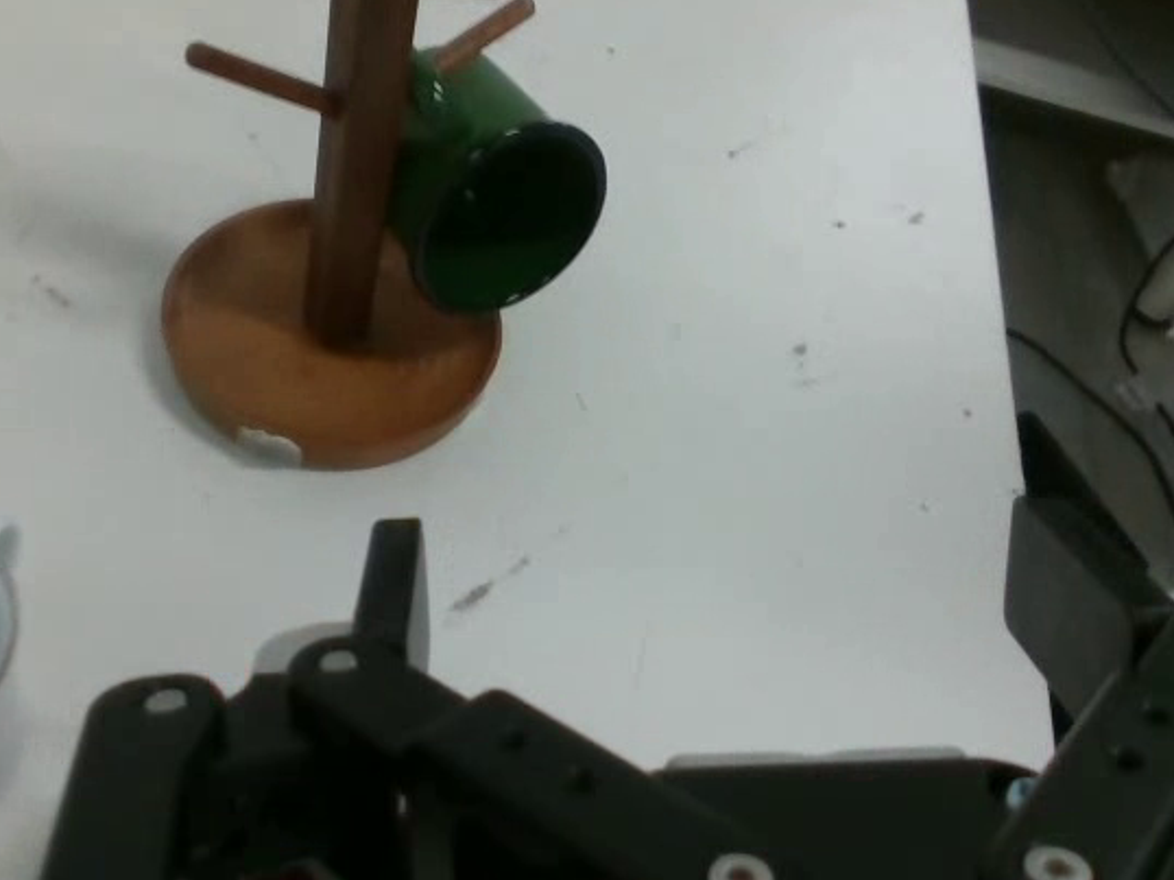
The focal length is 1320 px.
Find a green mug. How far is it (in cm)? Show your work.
Location: (500, 184)
Opposite edges: (395, 173), (602, 206)
Apparent size = √((602 - 395)² + (206 - 173)²) = 210 px
Actual size ≈ 8.6 cm
Distance = focal length · actual size / apparent size = 1320 · 8.6 / 210 = 54.1 cm
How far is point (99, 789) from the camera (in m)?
0.117
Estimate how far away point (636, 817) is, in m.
0.103
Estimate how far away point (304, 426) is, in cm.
53.4
